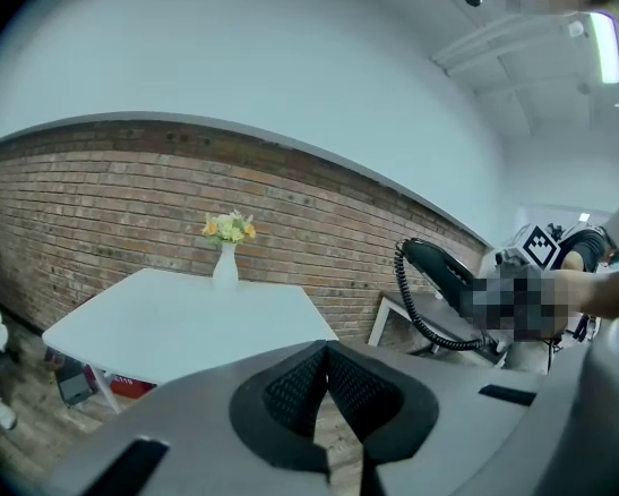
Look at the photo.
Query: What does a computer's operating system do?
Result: It manages the computer's hardware and lets other programs run on it.
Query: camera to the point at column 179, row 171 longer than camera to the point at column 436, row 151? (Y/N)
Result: N
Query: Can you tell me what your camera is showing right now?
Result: I see a room with a white table holding a vase of flowers by a partly exposed wall, with a black device on a coiled cord and someone's arm to the right, and my gripper in front.
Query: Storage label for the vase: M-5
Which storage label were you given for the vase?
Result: It's M-5.
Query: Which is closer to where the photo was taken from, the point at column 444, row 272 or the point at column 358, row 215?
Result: Of the point at column 358, row 215 and the point at column 444, row 272, the one nearer the lens is the point at column 444, row 272.
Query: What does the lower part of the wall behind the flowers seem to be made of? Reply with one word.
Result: Brick
